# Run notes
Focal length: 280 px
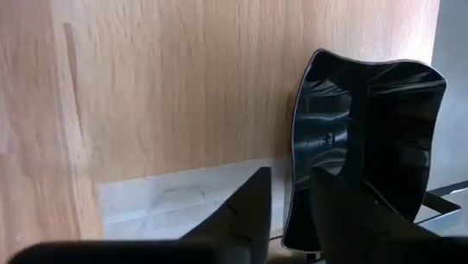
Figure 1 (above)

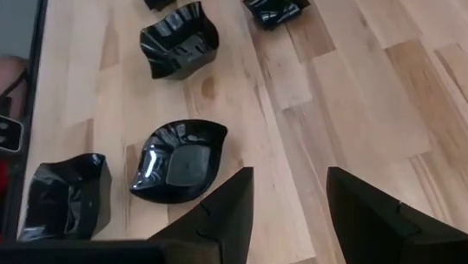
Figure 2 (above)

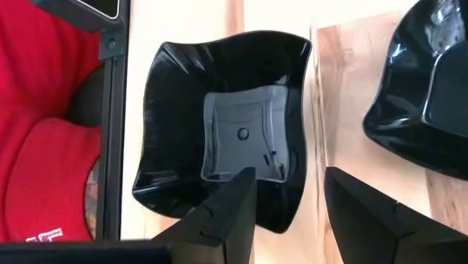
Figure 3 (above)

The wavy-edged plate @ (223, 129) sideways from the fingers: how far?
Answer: 1.5 inches left
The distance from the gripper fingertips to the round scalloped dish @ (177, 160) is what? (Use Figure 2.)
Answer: 8.1 inches
